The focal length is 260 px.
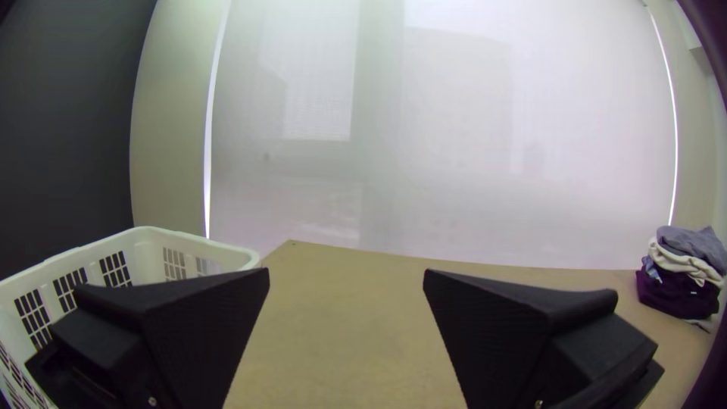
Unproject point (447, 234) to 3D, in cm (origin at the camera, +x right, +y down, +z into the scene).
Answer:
(26.9, 6.5, 64.6)

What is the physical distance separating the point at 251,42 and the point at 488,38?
686mm

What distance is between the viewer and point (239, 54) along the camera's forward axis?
66.1 centimetres

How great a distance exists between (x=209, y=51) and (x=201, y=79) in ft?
0.331

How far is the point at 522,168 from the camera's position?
567 mm

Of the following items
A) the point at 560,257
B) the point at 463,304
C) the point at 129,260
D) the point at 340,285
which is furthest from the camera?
the point at 560,257

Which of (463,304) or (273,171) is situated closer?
(463,304)

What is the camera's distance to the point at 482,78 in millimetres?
542

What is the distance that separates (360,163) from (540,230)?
1.787 feet

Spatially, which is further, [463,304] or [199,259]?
[199,259]

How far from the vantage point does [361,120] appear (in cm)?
63.3

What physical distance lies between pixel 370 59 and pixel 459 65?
23.1 centimetres

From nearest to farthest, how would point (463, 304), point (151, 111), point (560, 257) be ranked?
1. point (463, 304)
2. point (560, 257)
3. point (151, 111)

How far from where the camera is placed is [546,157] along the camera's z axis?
21.39 inches

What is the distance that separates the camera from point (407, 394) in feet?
0.579

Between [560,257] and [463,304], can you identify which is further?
[560,257]

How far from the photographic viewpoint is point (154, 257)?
0.522 metres

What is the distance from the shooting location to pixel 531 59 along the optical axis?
49.2 cm

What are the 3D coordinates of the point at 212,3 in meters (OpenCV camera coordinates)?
(-0.485, -0.753, 0.636)

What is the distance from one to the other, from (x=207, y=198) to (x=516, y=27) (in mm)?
1103

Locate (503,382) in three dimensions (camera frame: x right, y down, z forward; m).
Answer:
(0.044, 0.049, 0.051)

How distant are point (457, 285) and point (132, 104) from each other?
135.2 cm

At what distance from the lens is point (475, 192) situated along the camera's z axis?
608 millimetres
